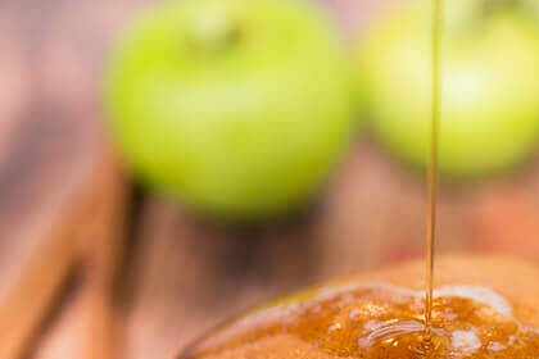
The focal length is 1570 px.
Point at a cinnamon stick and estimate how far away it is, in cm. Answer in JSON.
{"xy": [104, 287], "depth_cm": 44.1}
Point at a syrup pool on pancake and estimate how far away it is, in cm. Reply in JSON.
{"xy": [452, 358], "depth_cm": 30.9}
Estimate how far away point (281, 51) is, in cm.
45.5
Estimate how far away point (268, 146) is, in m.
0.451
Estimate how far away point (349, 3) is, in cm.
60.3
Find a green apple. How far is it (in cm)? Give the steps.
Pixel: (231, 96)
Opposite edges: (108, 71), (349, 122)
Apparent span = sqrt((349 - 108)^2 + (122 - 71)^2) = 246 px
Physical span ≈ 7.1 cm
Depth = focal length * physical span / apparent span = 1570 * 7.1 / 246 = 45.3 cm
